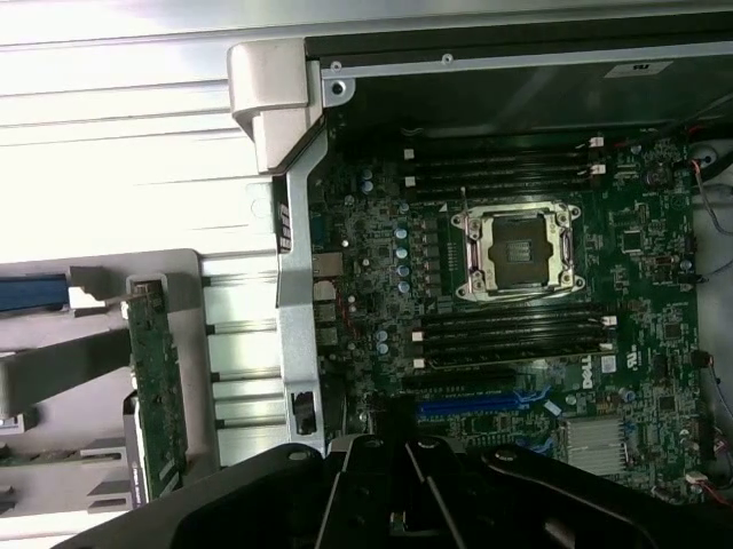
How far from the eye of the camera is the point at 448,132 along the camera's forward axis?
0.335m

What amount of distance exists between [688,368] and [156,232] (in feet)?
1.458

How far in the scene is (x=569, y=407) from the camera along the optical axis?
35.7cm

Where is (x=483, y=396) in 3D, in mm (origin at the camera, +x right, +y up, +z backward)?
(94, -92, -355)

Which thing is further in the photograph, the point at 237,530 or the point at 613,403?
the point at 613,403

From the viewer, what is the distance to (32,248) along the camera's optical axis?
0.367m

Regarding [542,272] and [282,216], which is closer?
[282,216]

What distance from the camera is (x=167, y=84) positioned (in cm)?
36.2

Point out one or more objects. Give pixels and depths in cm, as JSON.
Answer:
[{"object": "case wall", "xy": [297, 308], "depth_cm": 20.2}, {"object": "gpu", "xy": [157, 382], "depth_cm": 31.0}, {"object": "empty CPU socket", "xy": [522, 245], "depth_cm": 35.0}]

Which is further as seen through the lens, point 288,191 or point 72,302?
point 72,302

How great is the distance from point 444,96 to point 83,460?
0.364 metres

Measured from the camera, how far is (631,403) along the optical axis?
0.358m

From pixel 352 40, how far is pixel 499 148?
0.609ft

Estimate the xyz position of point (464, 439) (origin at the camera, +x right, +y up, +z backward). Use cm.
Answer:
(7.9, -12.7, -35.7)

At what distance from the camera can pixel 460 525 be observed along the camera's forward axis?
7.4 cm

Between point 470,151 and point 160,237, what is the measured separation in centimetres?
25.7

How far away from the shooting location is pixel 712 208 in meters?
0.366

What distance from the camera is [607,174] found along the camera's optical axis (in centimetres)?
35.2
